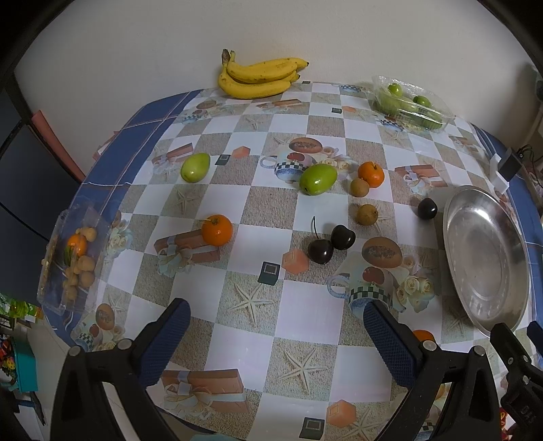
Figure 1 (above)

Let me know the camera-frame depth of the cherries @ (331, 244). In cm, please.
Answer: 22.0
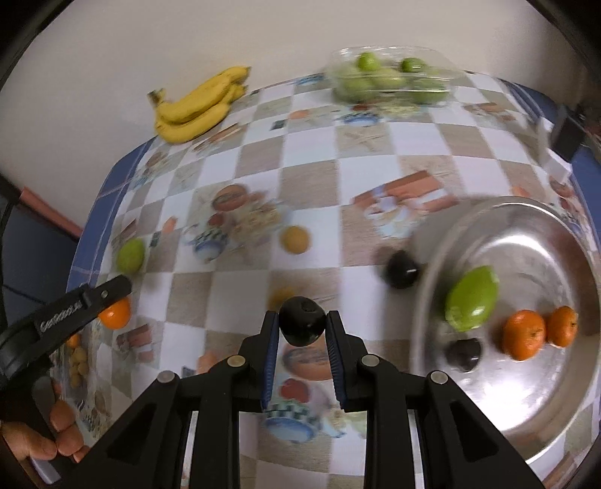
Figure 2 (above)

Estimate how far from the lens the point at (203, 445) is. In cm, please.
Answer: 4.0
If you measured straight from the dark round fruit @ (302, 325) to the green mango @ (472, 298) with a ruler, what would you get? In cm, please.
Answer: 11.7
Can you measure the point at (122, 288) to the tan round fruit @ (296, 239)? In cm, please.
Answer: 15.8
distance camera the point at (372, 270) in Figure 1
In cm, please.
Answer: 21.5
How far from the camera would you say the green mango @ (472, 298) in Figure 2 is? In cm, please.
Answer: 12.4
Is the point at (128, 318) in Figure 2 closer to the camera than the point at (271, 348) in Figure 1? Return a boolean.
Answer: true
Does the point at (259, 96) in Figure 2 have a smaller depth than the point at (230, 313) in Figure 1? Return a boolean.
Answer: false
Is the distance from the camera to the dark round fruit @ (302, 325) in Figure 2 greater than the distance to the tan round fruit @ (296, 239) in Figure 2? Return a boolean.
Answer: false
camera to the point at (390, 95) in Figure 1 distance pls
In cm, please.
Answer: 30.4
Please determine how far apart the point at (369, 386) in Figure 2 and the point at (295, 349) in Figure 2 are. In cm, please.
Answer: 11.9
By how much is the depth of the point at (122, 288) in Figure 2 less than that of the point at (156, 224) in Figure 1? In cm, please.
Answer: 12.4
